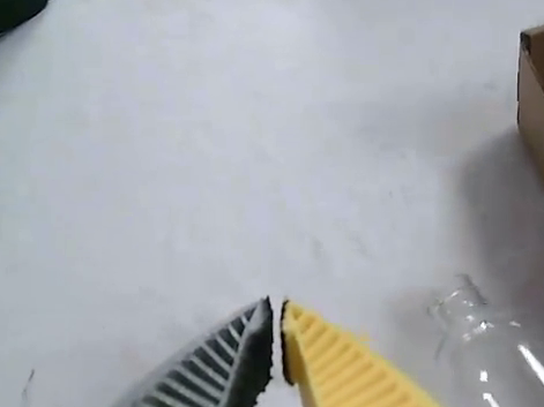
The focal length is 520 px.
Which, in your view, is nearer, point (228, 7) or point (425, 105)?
point (425, 105)

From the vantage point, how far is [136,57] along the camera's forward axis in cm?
41.8

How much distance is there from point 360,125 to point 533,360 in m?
0.149

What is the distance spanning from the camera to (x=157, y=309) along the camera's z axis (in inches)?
10.26

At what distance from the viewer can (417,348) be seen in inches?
8.13

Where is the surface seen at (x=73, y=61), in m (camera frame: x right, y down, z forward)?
(-0.167, -0.120, 0.456)

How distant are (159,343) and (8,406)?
84 mm

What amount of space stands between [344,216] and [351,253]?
2.1 centimetres

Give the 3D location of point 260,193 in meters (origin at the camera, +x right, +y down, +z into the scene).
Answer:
(-0.006, -0.006, 0.281)

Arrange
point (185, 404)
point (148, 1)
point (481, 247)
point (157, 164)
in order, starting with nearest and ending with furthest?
point (185, 404)
point (481, 247)
point (157, 164)
point (148, 1)

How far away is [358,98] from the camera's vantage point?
11.73 inches

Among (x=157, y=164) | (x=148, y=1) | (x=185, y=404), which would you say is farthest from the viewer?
(x=148, y=1)

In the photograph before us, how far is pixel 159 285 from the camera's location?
268mm

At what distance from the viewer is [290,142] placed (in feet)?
0.970

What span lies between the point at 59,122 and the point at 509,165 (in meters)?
0.321

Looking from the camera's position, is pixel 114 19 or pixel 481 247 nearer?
pixel 481 247

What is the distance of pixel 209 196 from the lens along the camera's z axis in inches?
11.51

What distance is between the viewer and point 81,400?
0.820ft

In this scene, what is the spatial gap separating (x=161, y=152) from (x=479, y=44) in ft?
0.656

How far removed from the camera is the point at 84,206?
33.9 centimetres

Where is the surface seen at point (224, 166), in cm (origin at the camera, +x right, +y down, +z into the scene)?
(-2.7, -2.1, 30.2)

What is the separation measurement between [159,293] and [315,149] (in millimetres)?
112
